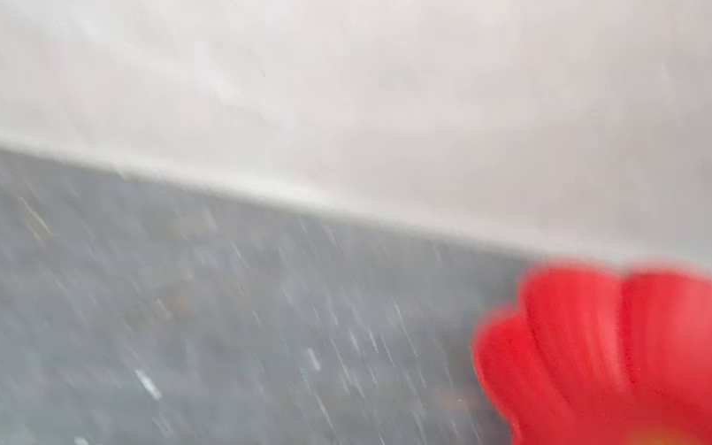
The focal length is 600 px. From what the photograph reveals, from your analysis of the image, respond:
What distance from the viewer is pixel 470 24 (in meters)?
0.473

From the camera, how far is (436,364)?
0.420 meters

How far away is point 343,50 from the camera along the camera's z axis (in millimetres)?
491

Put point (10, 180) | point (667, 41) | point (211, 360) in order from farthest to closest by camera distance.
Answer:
point (10, 180), point (667, 41), point (211, 360)

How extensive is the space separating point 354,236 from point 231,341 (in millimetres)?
155

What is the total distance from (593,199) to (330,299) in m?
0.243

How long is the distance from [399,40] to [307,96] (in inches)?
3.47

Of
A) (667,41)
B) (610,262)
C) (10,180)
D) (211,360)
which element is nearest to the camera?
(211,360)

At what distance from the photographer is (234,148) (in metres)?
0.545

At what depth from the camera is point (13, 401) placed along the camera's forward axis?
335mm

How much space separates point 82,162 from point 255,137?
0.173 metres

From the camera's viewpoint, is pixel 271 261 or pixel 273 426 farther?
pixel 271 261

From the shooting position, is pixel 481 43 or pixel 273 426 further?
pixel 481 43

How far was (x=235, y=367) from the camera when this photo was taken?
38.6 centimetres

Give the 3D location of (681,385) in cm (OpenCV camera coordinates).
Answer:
(20.9, 10.1, 43.2)

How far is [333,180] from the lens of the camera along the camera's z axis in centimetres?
55.2

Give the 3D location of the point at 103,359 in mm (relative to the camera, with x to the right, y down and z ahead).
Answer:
(-169, 85, 371)

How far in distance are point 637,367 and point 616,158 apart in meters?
0.163

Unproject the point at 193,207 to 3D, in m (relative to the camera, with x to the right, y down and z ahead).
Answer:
(-0.148, -0.012, 0.514)

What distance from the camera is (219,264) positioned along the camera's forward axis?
462mm

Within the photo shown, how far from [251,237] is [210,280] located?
0.202 ft

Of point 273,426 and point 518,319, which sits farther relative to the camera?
point 518,319

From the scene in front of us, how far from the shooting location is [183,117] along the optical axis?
534 mm
